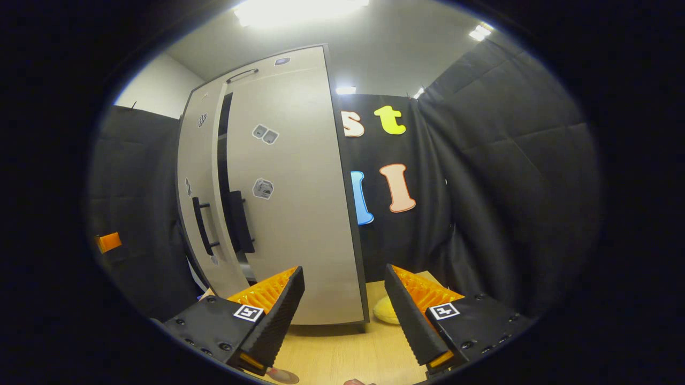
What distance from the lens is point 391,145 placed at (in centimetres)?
101.9

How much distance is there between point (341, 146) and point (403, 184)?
76.2 cm

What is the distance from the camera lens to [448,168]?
89.8 cm

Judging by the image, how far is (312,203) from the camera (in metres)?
0.333

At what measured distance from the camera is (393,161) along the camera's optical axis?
1002 mm

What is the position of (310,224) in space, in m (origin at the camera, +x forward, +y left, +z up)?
(0.338, 0.065, -0.066)

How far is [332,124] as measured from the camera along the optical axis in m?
0.317

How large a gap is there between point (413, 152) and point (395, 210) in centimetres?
47.6

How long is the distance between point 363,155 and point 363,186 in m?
0.208

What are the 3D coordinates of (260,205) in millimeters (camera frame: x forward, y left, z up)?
(335, 176, -22)

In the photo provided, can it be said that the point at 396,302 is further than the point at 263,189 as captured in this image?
No

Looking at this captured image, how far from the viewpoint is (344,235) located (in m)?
0.343

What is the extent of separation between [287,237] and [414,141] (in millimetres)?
1092

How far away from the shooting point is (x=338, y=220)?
33.9 cm

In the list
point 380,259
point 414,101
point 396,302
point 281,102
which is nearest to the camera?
point 396,302

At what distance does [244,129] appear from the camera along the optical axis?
12.49 inches

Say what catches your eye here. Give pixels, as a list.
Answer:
- round disc [284, 376]

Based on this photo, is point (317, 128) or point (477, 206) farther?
point (477, 206)
